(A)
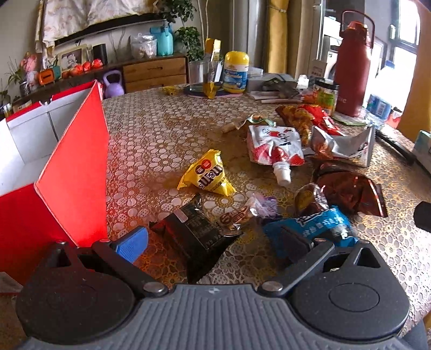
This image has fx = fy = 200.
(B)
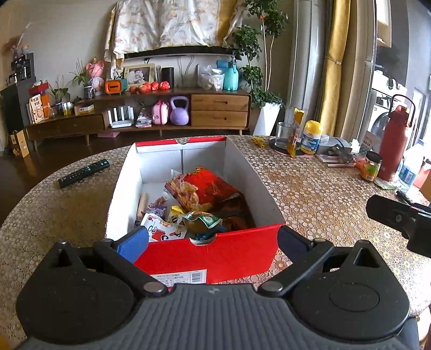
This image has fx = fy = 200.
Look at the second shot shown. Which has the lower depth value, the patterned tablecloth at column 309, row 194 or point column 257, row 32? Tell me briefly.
the patterned tablecloth at column 309, row 194
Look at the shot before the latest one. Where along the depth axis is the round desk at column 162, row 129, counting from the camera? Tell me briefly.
Close to 13.1 inches.
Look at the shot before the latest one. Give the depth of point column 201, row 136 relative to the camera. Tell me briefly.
About 12.3 inches from the camera.
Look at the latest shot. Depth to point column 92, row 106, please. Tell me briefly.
62.6 inches from the camera.
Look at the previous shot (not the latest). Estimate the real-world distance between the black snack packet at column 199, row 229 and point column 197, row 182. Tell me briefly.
Straight line: 2.8 inches.
